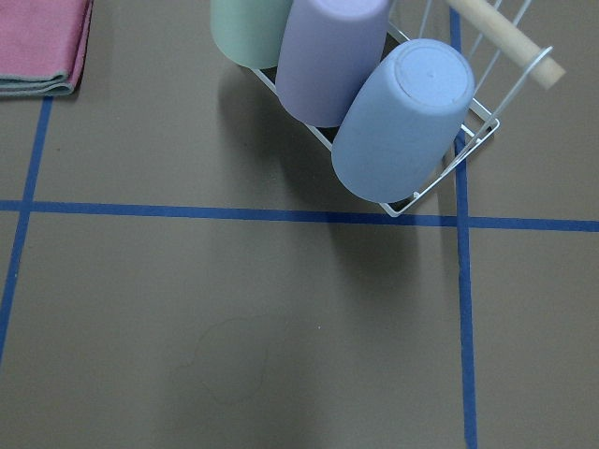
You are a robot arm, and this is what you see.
| pixel 521,159 camera depth (cm) | 39.9 |
| depth of pixel 70,131 (cm) | 41.5 |
| direct distance pixel 576,251–pixel 495,224 (cm) | 7.3 |
| viewer distance to pixel 168,255 (cm) | 38.7 |
| pixel 130,174 depth estimate (cm) | 40.4 |
| range to pixel 495,224 (cm) | 38.6 |
